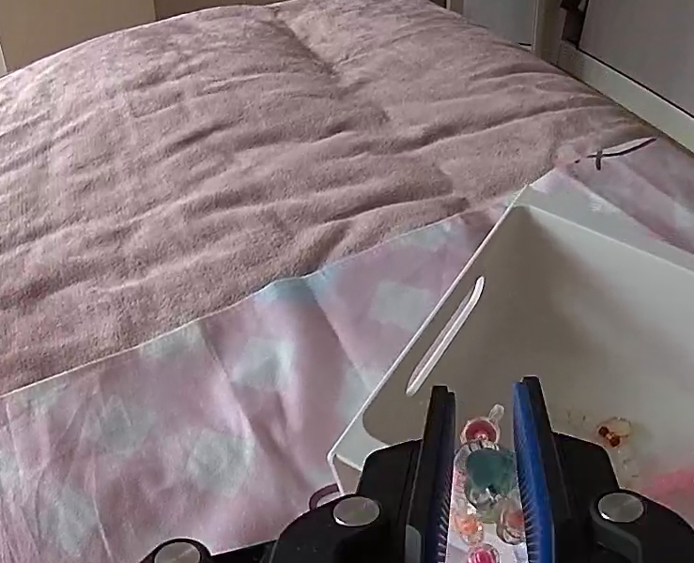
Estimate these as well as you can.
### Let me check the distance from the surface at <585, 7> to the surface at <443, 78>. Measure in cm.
I get 150.4 centimetres.

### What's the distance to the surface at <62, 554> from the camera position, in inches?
The surface at <62, 554> sits about 10.5 inches away.

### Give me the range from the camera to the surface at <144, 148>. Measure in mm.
534 millimetres from the camera.

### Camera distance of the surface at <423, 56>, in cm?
It's roughly 63.4 centimetres from the lens.

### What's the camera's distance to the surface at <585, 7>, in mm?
Estimated at 1712 millimetres.

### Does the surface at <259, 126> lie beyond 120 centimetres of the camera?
No

